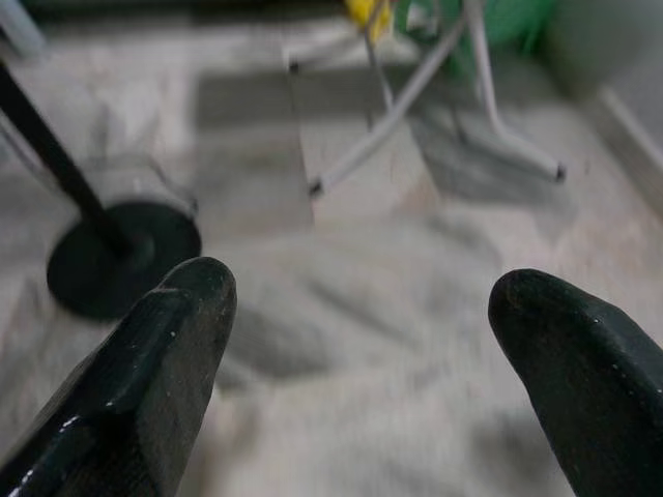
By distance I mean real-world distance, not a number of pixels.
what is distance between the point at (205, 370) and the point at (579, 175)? ~111.6 centimeters
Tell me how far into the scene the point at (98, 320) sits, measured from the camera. ~76.7 centimeters
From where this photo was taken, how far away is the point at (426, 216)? ~91.3 centimeters
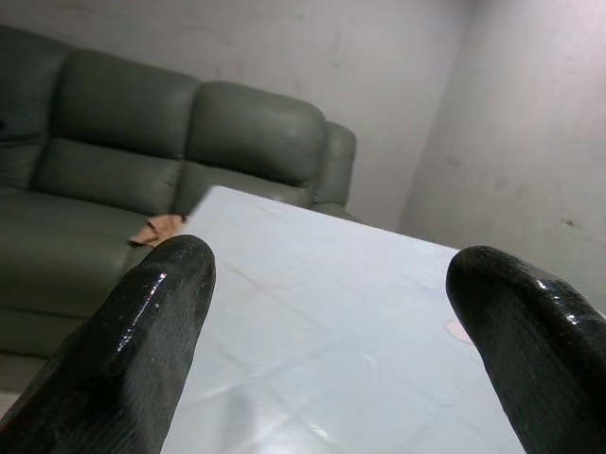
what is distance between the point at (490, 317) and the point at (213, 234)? ~50.8 centimeters
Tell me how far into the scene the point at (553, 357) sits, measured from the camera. ~6.4 centimeters
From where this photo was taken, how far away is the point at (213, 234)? ~55.8 centimeters
